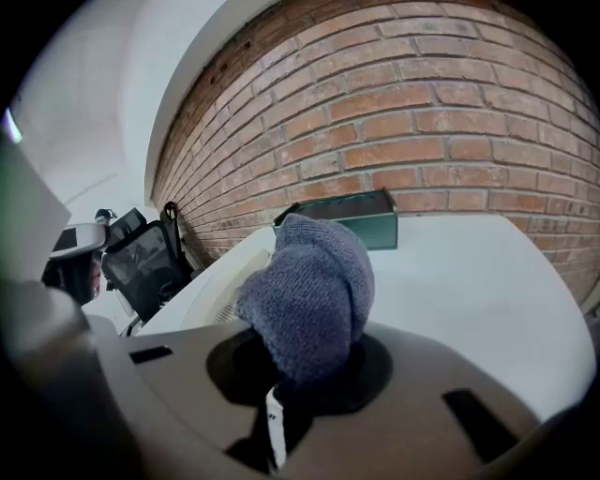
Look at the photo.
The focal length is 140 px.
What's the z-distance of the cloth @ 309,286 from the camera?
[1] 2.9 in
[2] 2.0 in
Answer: 2
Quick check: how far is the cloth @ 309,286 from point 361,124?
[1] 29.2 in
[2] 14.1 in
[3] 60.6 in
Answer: 2
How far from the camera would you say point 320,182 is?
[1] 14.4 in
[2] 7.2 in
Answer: 1
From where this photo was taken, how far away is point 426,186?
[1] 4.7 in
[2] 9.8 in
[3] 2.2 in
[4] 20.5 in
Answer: 2
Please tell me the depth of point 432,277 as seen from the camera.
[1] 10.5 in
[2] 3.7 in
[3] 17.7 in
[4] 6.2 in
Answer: 4
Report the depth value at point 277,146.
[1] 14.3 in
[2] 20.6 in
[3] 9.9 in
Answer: 1
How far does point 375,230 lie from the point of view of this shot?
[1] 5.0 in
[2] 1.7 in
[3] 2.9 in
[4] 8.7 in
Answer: 4
